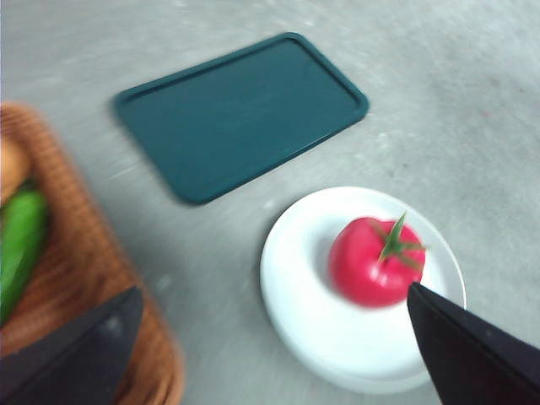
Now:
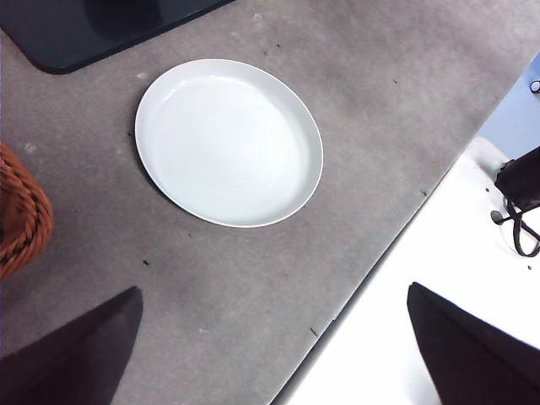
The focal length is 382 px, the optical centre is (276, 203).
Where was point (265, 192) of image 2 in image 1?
[395, 339]
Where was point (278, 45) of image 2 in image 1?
[405, 165]
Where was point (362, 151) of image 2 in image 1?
[510, 288]
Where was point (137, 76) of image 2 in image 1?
[265, 205]
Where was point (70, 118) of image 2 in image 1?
[203, 250]
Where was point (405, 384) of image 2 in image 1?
out of view
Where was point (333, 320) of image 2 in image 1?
out of view
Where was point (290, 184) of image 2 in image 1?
hidden
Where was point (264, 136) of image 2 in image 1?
hidden
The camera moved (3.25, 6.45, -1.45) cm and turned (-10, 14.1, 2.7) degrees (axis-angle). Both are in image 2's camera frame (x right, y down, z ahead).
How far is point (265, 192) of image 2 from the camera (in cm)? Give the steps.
Same point in image 1: (395, 339)
Lens distortion: small
Without the rotation = (395, 339) rotated by (10, -14.1, -2.7) degrees = (299, 260)
Parallax in y = 260 - 192 = 68 px
Pixels from centre = 260 - 203 = 57 px
Depth = (focal length * move down - pixels from centre * move ahead) / parallax = (382 * 6.45 - 57 * (-1.45)) / 68 = (2463.9 - (-82.65)) / 68 = 2546.55 / 68 = 37.4 cm
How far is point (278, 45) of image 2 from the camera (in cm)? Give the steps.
Same point in image 1: (405, 165)
Lens distortion: small
Without the rotation = (405, 165) rotated by (10, -14.1, -2.7) degrees = (305, 95)
Parallax in y = 95 - 45 = 50 px
Pixels from centre = 95 - 203 = -108 px
Depth = (focal length * move down - pixels from centre * move ahead) / parallax = (382 * 6.45 - (-108) * (-1.45)) / 50 = (2463.9 - 156.6) / 50 = 2307.3 / 50 = 46.1 cm
